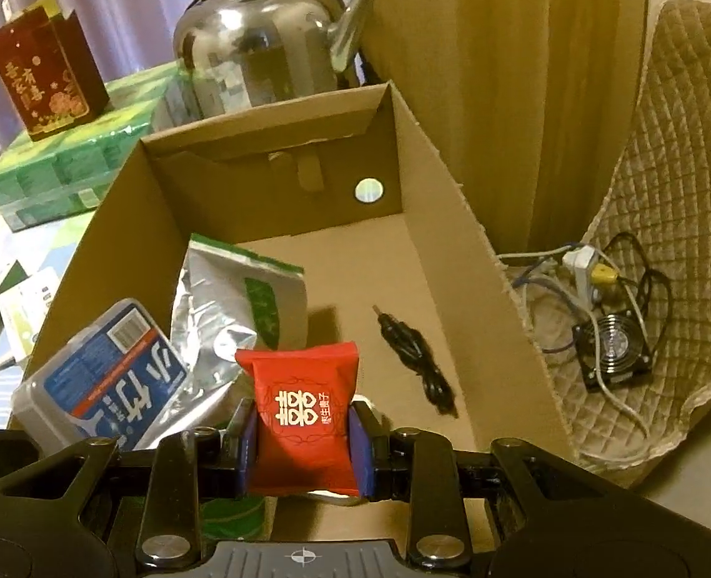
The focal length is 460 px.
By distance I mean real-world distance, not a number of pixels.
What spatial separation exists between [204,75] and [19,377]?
0.398m

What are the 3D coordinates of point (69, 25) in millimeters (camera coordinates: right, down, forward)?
(-338, -328, 424)

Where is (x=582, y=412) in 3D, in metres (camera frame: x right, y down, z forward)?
(0.340, 0.177, 0.617)

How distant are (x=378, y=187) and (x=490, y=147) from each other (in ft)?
1.406

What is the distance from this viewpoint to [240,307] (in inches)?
9.78

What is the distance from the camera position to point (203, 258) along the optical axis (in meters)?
0.276

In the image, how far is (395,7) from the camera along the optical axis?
576mm

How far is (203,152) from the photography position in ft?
1.168

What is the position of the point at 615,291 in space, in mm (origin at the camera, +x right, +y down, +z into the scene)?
(432, 2, 690)

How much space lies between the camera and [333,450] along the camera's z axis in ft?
0.433

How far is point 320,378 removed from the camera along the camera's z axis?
14.8cm

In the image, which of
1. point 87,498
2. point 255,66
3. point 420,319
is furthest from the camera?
point 255,66

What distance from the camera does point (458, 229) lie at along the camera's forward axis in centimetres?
23.4

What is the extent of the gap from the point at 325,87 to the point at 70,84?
313mm

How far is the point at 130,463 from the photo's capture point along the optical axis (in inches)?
3.22

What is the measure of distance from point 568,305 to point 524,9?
47.6cm

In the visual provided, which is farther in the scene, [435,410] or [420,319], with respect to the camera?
[420,319]

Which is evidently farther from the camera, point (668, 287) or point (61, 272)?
point (668, 287)

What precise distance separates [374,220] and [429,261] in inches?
3.94

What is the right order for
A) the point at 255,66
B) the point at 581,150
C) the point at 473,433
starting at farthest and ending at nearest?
the point at 581,150
the point at 255,66
the point at 473,433

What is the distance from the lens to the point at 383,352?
0.322 meters

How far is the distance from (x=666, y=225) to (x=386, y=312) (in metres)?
0.521
